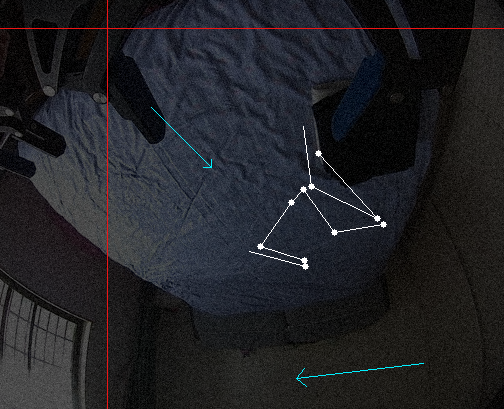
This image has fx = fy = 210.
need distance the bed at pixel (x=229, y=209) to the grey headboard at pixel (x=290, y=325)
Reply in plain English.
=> It's about 57.4 inches.
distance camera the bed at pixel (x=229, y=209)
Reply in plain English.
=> 29.4 inches from the camera.
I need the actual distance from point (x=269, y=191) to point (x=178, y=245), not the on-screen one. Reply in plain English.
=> The distance is about 20.5 inches.
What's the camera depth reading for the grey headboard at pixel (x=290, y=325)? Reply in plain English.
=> It's roughly 64.5 inches from the lens.
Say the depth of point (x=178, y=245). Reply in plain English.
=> Somewhere near 36.6 inches.
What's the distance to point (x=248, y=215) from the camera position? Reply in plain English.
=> That's 30.4 inches.
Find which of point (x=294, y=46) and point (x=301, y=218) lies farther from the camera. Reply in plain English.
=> The more distant is point (x=301, y=218).
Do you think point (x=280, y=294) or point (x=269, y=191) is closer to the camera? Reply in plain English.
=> It looks like point (x=269, y=191) is nearer.
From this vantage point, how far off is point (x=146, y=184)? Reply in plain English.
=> Maybe 25.7 inches.
